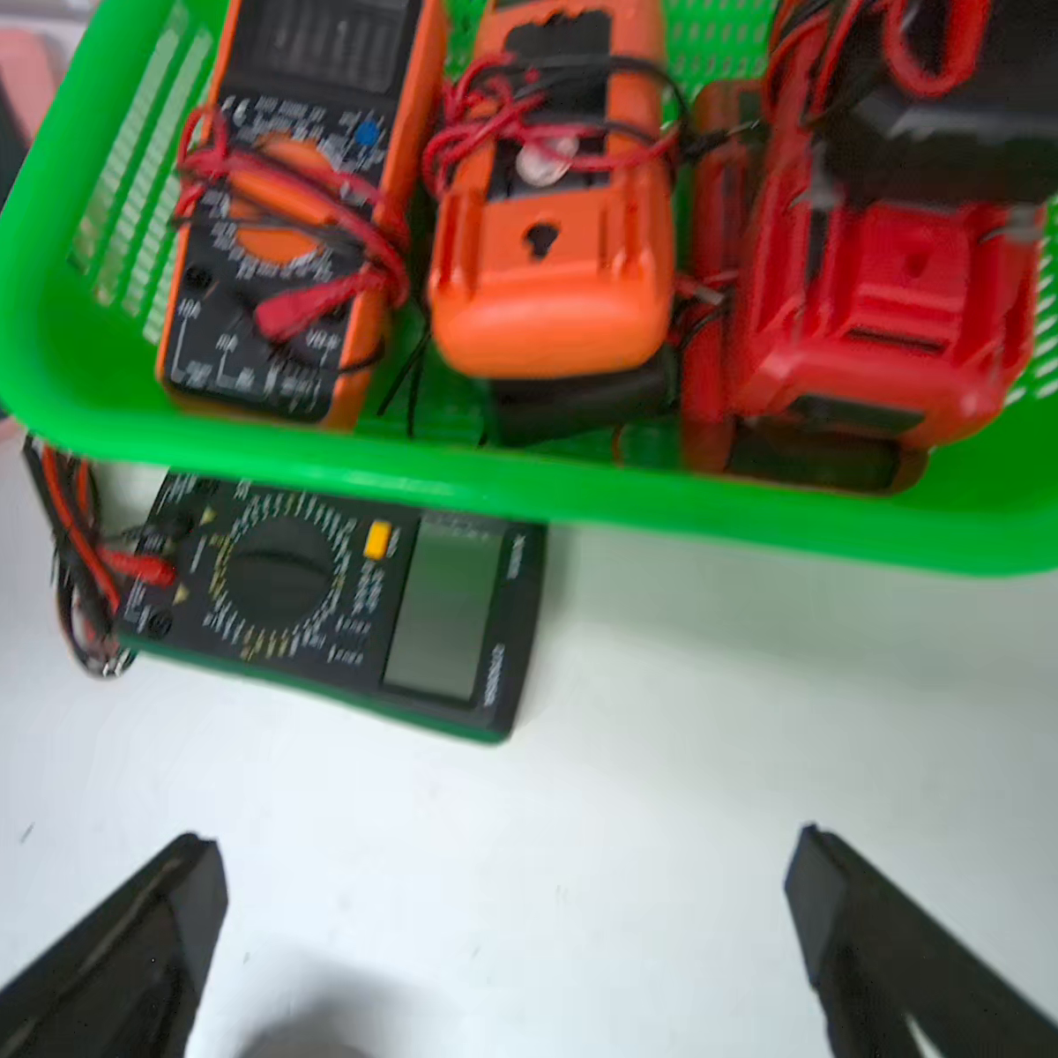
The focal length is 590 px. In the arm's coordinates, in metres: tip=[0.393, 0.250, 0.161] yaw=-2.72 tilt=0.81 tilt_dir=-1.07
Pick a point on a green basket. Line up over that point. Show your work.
Green basket: at (1029, 497)
Going straight down, the gripper lands at: (533, 798)
Offset right in the picture ≈ 0.139 m
Offset up in the picture ≈ 0.079 m
Picture right, in the arm's axes = (cos(yaw), sin(yaw)) = (cos(-2.72), sin(-2.72)) = (-0.912, -0.409)
Picture up, in the arm's axes = (-sin(yaw), cos(yaw)) = (0.409, -0.912)
Move = offset right × picture right + offset up × picture up = 0.139 × (-0.912, -0.409) + 0.079 × (0.409, -0.912) = (-0.094, -0.129) m
Target = tip + move = (0.393, 0.250) + (-0.094, -0.129) = (0.299, 0.121) m
Distance to move = √((-0.094)² + (-0.129)²) = 0.160 m
Lined up before the move (within 0.02 m)? 0.160 ≥ 0.02, so no
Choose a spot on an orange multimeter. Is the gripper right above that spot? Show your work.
Orange multimeter: at (300, 148)
Going straight down, the gripper lands at: (533, 798)
Offset right in the picture ≈ -0.081 m
Offset up in the picture ≈ 0.207 m
Picture right, in the arm's axes = (cos(yaw), sin(yaw)) = (cos(-2.72), sin(-2.72)) = (-0.912, -0.409)
Picture up, in the arm's axes = (-sin(yaw), cos(yaw)) = (0.409, -0.912)
Move = offset right × picture right + offset up × picture up = -0.081 × (-0.912, -0.409) + 0.207 × (0.409, -0.912) = (0.159, -0.156) m
Target = tip + move = (0.393, 0.250) + (0.159, -0.156) = (0.552, 0.094) m
Distance to move = √(0.159² + (-0.156)²) = 0.223 m
Lined up (within 0.02 m)? 0.223 ≥ 0.02, so no
